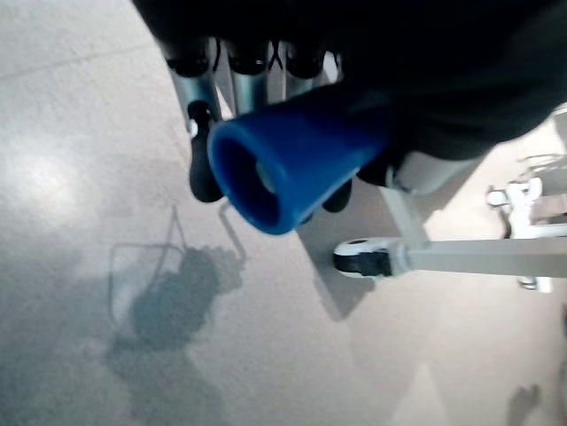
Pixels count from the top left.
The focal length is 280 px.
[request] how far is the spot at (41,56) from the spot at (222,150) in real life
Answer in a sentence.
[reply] The distance separating the spot at (222,150) and the spot at (41,56) is roughly 0.516 meters.
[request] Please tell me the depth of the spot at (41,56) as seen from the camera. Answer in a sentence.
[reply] Measured from the camera, the spot at (41,56) is 0.403 meters away.
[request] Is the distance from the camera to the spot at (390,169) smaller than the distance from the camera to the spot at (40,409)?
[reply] Yep.
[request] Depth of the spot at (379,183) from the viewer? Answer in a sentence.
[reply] The spot at (379,183) sits 0.109 meters from the camera.
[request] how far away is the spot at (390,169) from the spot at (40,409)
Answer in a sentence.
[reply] The estimated distance from the spot at (390,169) to the spot at (40,409) is 0.510 meters.
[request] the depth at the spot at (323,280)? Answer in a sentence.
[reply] The estimated depth of the spot at (323,280) from the camera is 0.585 meters.
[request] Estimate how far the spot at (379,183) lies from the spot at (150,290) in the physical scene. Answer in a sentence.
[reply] The spot at (150,290) and the spot at (379,183) are 0.421 meters apart.
